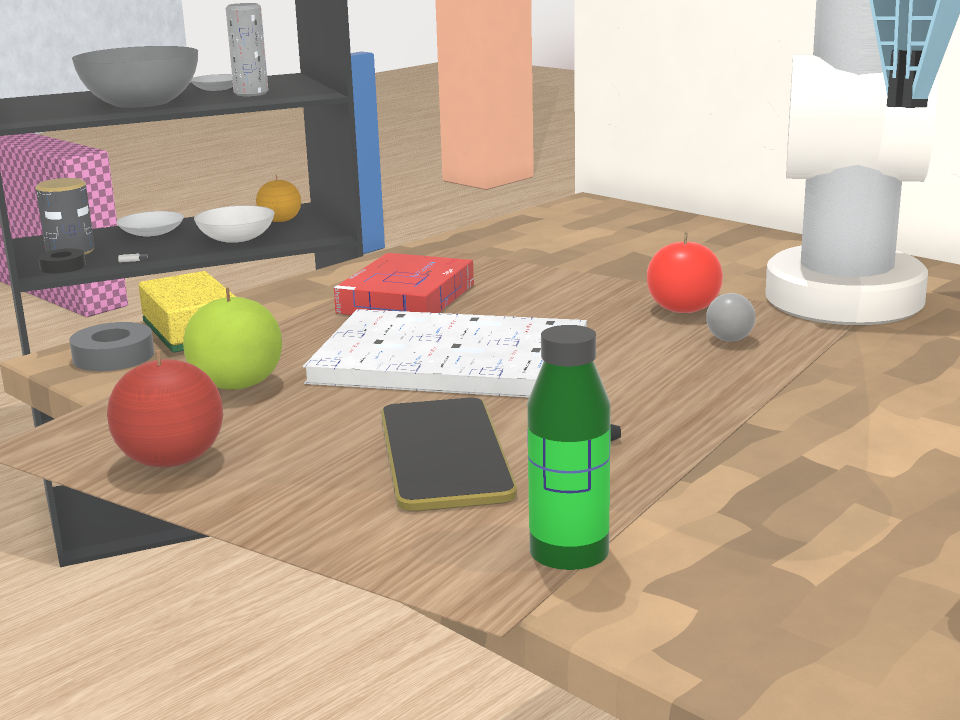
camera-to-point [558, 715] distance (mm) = 1626
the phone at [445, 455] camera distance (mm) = 853
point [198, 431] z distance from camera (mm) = 841
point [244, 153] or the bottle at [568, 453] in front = bottle at [568, 453]
